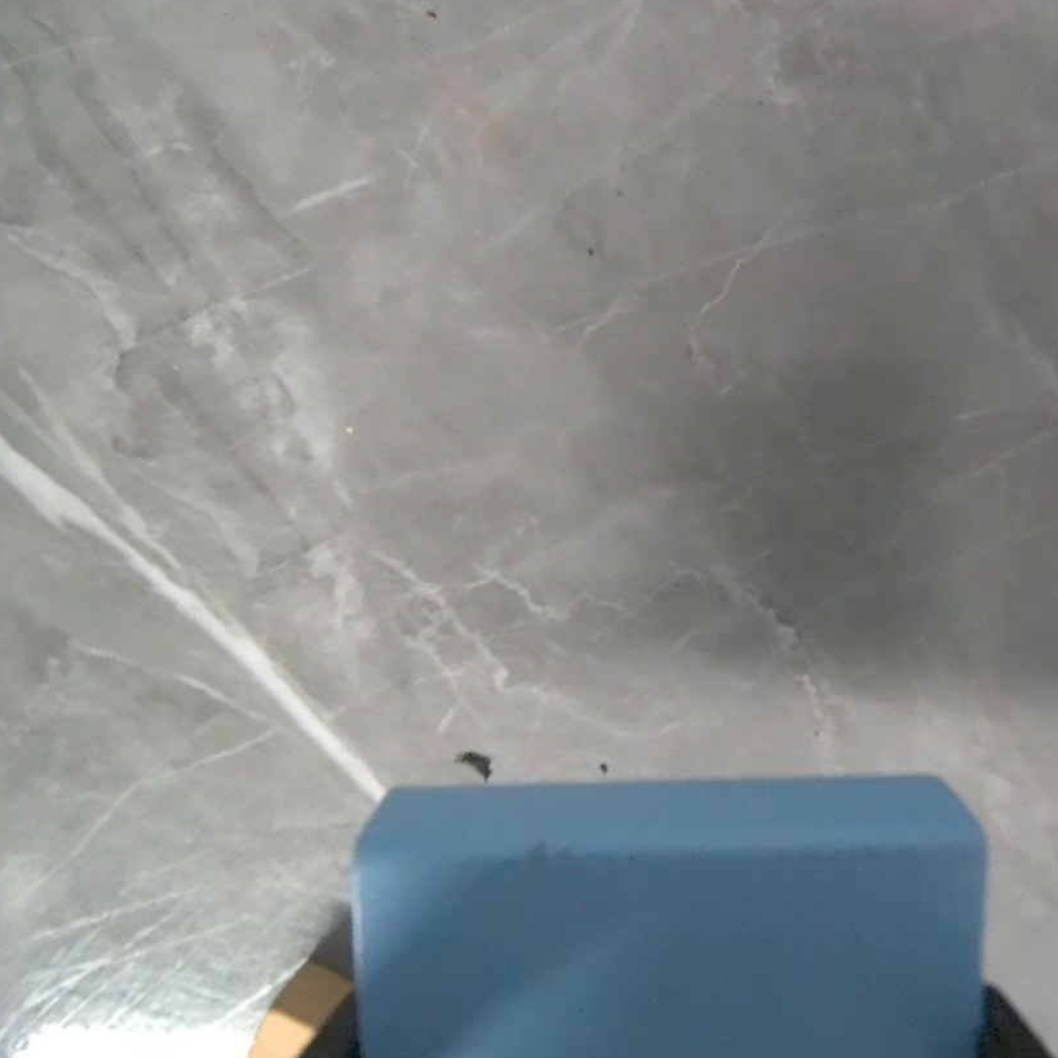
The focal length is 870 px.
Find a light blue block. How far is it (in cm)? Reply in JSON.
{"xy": [637, 956], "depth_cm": 8.1}
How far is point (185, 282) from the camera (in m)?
0.145
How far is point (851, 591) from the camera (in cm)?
14.5
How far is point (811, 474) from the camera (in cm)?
14.5
